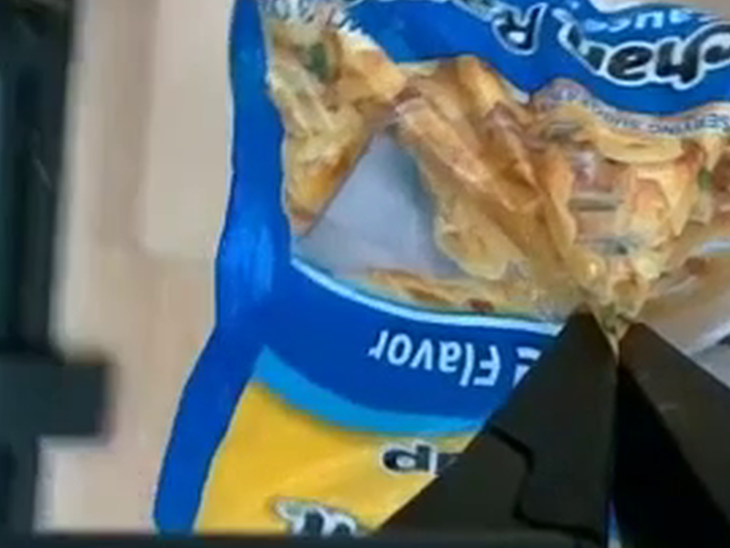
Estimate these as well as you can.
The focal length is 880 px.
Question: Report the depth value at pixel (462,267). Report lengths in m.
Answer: Roughly 0.122 m.

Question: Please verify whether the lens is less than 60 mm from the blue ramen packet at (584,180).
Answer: Nope.

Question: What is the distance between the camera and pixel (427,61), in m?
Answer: Roughly 0.123 m.

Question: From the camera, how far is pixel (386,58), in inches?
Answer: Roughly 4.9 in.

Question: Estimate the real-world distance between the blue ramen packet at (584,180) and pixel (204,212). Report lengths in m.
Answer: Roughly 0.178 m.

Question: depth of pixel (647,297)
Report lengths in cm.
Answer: Roughly 11.1 cm.

